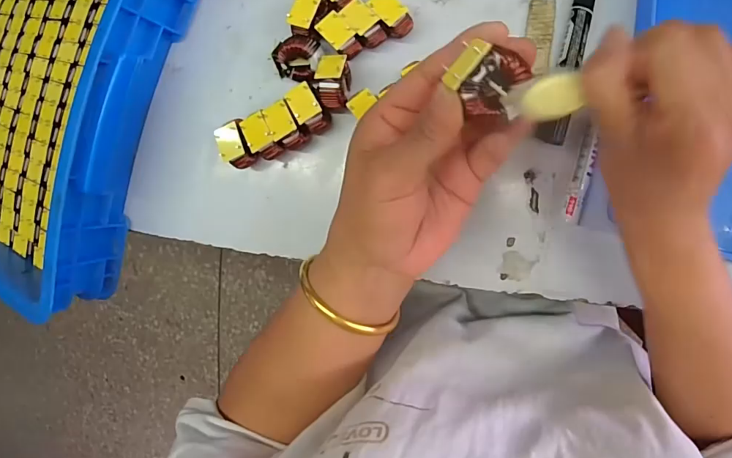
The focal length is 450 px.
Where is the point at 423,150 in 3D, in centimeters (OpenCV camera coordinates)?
(2.6, -3.5, 19.8)

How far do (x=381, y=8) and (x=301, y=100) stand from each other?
0.272ft

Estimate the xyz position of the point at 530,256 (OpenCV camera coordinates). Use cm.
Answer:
(11.8, 2.0, 31.0)

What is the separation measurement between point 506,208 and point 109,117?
294 millimetres

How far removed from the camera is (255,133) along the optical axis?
0.30 metres

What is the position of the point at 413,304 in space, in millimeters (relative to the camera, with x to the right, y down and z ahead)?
(42, 66, 391)

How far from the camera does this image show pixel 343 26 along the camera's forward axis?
284 millimetres

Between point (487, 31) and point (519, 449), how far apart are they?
0.20 metres

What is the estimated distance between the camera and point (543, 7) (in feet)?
0.94

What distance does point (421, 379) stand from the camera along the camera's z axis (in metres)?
0.25

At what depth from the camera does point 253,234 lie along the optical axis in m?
0.34

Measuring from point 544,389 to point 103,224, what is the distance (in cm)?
35.1

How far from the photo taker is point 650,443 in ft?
0.59

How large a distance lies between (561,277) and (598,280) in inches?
1.17

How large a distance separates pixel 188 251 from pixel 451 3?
40.68 inches

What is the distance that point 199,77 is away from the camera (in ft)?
1.13

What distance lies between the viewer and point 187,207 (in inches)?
13.98

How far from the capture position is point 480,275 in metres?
0.32
